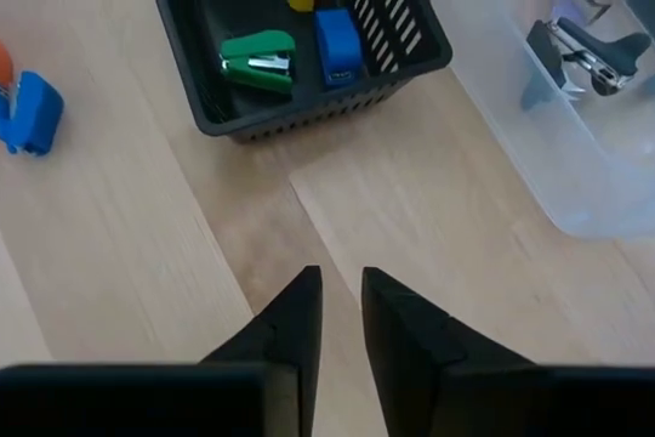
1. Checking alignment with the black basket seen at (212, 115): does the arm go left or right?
left
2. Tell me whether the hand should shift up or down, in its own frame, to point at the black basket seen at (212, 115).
up
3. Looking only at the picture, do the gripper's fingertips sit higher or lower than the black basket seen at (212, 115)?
lower
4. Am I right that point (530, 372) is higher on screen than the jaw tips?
nope
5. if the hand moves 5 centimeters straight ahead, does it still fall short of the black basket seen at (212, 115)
yep
